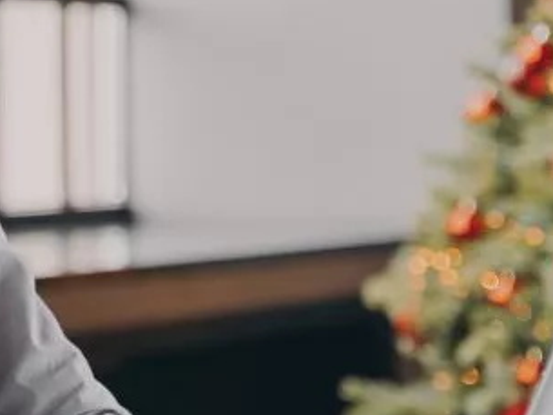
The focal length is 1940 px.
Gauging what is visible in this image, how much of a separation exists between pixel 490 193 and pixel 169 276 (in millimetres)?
569

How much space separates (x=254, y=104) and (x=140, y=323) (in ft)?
3.45

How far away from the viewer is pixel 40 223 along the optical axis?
13.2 feet

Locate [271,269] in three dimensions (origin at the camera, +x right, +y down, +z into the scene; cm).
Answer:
(-1, 11, 362)

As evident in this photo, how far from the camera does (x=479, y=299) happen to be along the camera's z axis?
3331mm

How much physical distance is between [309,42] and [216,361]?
81 centimetres

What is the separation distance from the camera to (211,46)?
426cm

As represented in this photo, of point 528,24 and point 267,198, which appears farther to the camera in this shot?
point 267,198

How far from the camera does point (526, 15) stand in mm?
3789

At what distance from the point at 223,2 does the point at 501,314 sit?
1.24 meters

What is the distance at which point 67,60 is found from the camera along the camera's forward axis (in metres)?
4.18

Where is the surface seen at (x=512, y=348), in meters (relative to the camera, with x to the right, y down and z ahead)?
(0.39, 0.23, 3.28)

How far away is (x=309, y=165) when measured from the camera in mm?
4190

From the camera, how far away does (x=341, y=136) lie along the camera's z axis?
4.14m

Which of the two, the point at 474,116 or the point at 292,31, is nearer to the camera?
the point at 474,116

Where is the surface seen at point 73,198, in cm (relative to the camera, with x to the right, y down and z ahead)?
(-44, -2, 423)

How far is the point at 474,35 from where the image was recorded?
3.95 meters

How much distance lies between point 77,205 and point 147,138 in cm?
24

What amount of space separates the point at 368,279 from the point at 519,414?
0.68 meters

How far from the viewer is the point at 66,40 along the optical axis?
417cm

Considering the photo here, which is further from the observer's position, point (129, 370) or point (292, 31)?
point (292, 31)
